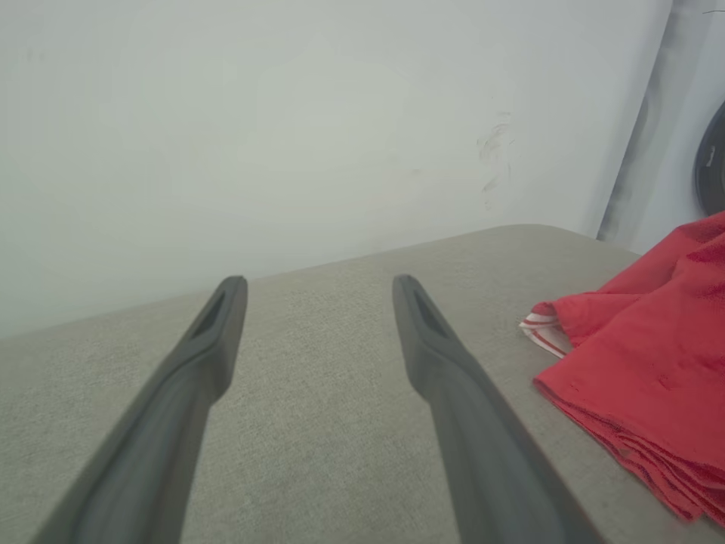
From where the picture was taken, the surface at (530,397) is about 28 cm away.
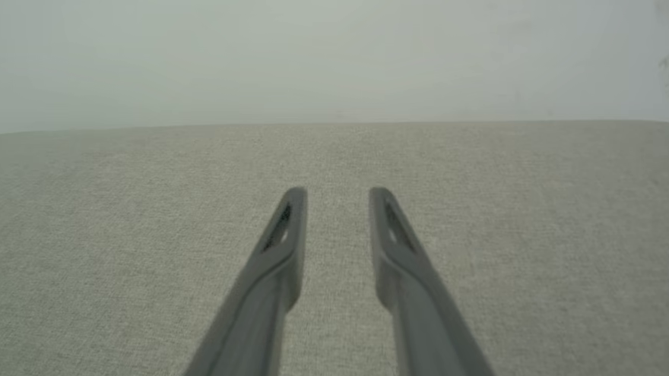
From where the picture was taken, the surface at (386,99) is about 58 cm away.
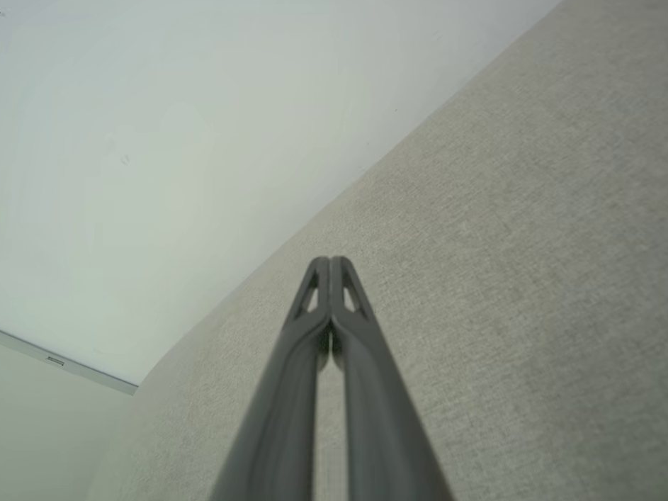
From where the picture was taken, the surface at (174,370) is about 53 cm away.
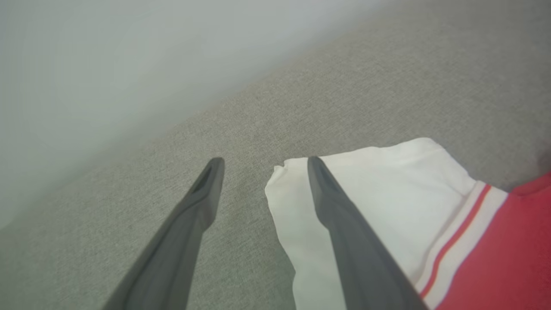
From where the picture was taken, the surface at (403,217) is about 15 cm away.
